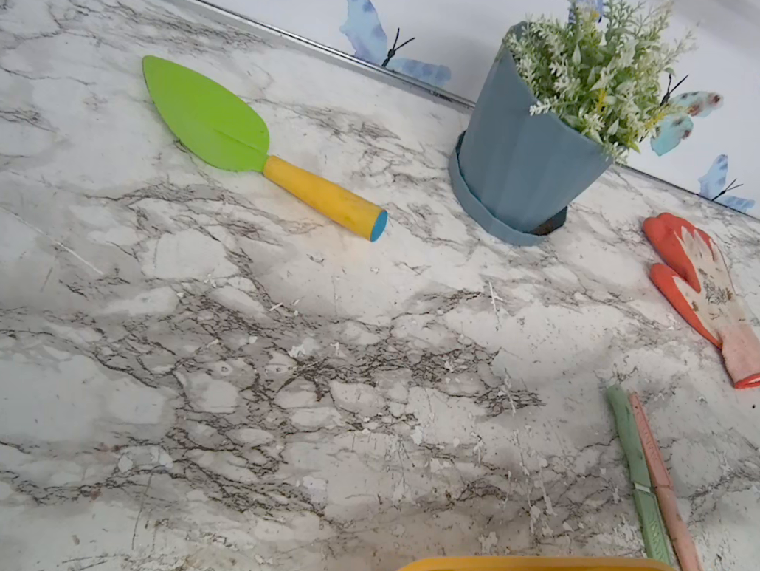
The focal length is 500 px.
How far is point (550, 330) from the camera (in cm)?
46.0
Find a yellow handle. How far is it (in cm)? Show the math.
Location: (339, 203)
Edges: (264, 165), (384, 228)
Apparent size = sqrt((384 - 264)^2 + (228 - 165)^2) = 136 px
Physical size ≈ 10.7 cm
Depth = focal length * physical size / apparent size = 500 * 10.7 / 136 = 39.3 cm
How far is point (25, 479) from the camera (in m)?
0.250
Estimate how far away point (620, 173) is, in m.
0.661
